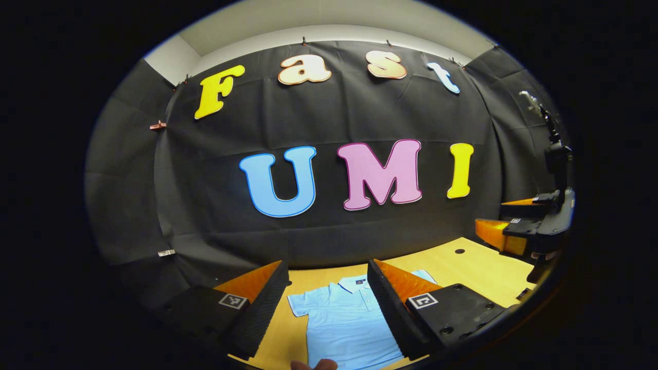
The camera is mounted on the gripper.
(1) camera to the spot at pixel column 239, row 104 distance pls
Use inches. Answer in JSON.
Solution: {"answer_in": 21.6}
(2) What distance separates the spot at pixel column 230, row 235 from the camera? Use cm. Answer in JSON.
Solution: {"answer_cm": 62.3}
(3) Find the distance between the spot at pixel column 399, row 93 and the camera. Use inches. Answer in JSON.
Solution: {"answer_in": 21.9}
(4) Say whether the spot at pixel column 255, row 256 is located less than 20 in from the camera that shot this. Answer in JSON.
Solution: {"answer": false}
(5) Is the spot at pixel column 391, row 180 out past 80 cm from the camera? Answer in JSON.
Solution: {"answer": false}
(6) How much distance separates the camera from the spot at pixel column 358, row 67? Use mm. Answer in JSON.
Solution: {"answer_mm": 543}
